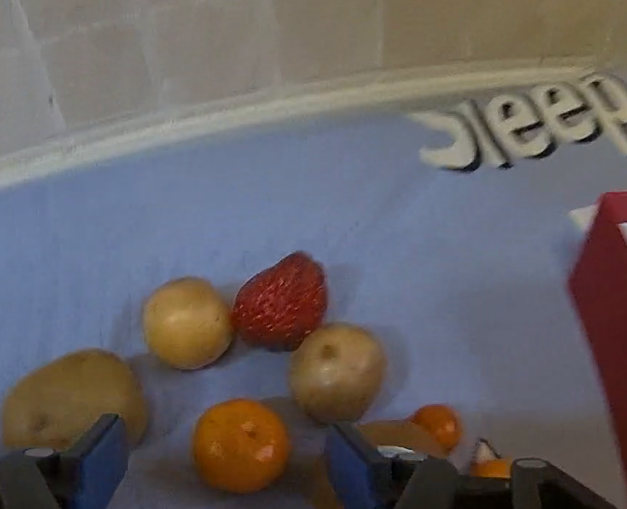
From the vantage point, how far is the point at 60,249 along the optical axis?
29.6 cm

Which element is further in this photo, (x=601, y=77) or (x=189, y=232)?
(x=601, y=77)

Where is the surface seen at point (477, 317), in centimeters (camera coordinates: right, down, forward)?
(8.5, 3.1, 26.8)

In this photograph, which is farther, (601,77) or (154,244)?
(601,77)

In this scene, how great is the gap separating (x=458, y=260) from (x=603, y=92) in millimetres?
185

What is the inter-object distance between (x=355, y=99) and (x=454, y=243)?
0.133 meters

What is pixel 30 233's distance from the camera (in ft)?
0.994

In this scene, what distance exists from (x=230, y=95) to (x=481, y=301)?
208mm

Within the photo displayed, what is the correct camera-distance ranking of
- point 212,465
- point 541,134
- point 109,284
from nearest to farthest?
point 212,465, point 109,284, point 541,134

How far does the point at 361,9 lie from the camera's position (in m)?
0.329

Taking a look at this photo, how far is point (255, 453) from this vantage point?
0.198 m

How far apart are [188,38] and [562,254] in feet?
0.847

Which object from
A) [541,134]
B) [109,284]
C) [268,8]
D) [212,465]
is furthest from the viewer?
[541,134]

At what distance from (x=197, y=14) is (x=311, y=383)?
0.744ft

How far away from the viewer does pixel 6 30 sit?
0.879ft

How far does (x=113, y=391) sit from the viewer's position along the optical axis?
20.2 centimetres

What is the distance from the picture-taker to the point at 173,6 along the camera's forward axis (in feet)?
0.966

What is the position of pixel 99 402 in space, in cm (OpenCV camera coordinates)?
(-8.4, 5.8, 19.7)

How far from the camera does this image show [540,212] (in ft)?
1.027

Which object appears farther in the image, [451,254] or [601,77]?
[601,77]

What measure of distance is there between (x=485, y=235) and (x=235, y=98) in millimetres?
184

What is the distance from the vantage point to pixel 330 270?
0.943 ft

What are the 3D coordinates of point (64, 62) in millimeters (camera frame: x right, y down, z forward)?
(-149, -123, 297)
